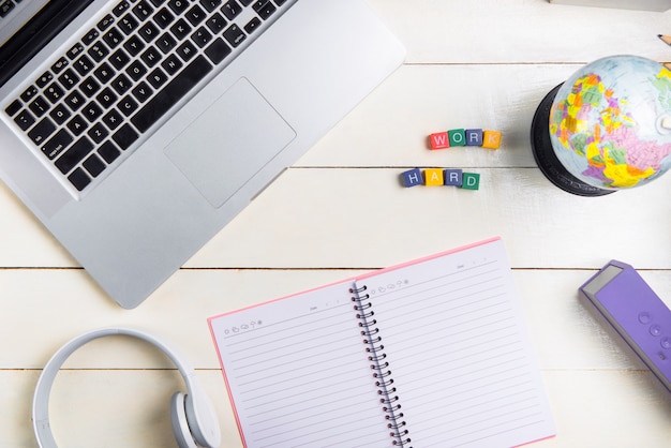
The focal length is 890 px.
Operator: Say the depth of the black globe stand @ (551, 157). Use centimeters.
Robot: 84.5 cm, roughly.
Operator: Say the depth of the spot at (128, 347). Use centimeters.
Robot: 88.1 cm, roughly.
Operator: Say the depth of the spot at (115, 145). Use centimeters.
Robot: 83.0 cm, roughly.
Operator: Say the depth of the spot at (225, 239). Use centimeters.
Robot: 87.8 cm, roughly.
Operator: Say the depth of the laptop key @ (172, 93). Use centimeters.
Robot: 83.1 cm, roughly.
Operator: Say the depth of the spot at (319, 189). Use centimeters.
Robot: 88.1 cm, roughly.
